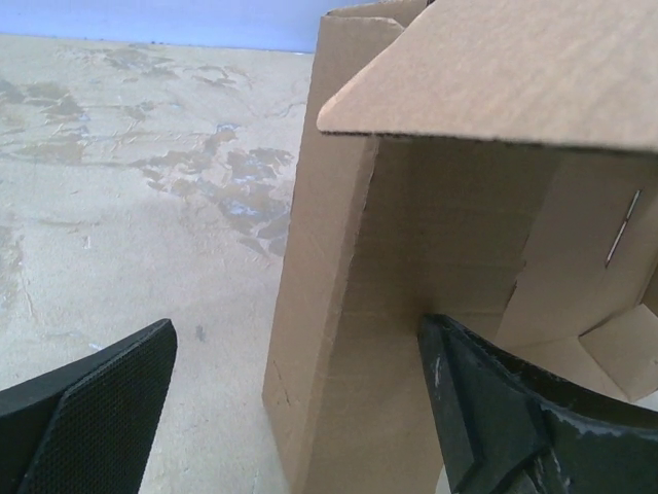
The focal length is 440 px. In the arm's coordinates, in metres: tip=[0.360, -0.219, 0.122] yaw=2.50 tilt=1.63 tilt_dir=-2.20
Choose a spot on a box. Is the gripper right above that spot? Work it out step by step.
Box: pixel (524, 189)
Spot straight below the gripper: (303, 323)
Gap right in the image ≈ 0.053 m
Gap up in the image ≈ 0.019 m
Image right, in the arm's axes = (cos(yaw), sin(yaw)) = (cos(2.50), sin(2.50)) = (-0.801, 0.598)
Image up, in the arm's axes = (-sin(yaw), cos(yaw)) = (-0.598, -0.801)
Move = gap right · image right + gap up · image up = 0.053 · (-0.801, 0.598) + 0.019 · (-0.598, -0.801) = (-0.054, 0.016) m
New position = tip + move = (0.360, -0.219) + (-0.054, 0.016) = (0.306, -0.203) m
Distance to move = √((-0.054)² + 0.016²) = 0.056 m
Lined up (within 0.02 m)? 0.056 ≥ 0.02, so no
